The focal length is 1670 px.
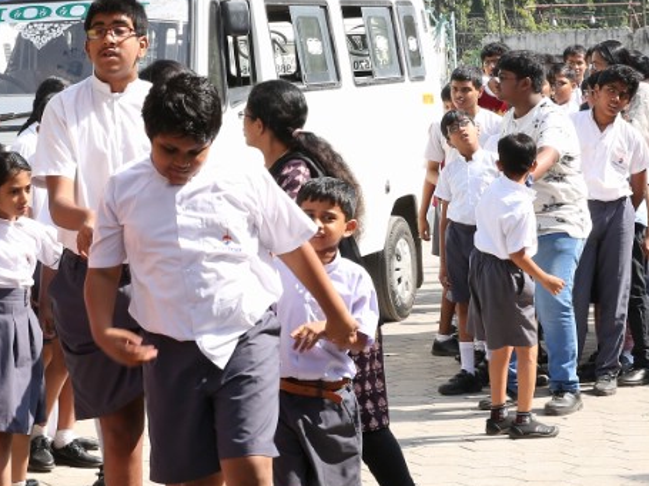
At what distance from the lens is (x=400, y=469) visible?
240 inches

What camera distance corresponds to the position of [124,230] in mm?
5192

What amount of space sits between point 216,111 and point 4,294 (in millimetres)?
2055

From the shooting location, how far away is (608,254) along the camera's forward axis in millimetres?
9598

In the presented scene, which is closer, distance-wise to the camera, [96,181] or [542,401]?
[96,181]

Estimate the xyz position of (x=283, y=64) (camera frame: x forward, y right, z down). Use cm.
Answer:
(1162, -29, -125)

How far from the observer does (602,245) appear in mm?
9611

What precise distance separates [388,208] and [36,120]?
5057mm

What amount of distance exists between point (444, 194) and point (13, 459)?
4.07 metres

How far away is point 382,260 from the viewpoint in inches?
511

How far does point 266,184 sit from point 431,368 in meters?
5.80

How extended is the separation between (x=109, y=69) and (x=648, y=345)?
5.13 m

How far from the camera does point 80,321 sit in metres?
5.86

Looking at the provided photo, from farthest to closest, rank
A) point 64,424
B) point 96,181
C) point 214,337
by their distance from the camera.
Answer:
point 64,424
point 96,181
point 214,337

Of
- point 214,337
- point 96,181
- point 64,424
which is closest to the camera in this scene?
point 214,337

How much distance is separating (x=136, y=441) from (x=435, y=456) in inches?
105

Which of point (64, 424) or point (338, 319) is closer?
point (338, 319)

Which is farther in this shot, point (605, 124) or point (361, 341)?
point (605, 124)

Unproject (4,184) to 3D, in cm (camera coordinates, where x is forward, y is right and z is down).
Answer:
(681, -131, -24)

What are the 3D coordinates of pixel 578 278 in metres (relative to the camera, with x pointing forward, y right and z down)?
(9.71, 1.47, 0.21)

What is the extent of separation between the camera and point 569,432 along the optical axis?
340 inches

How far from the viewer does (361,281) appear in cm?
572

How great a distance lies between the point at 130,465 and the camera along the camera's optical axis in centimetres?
570
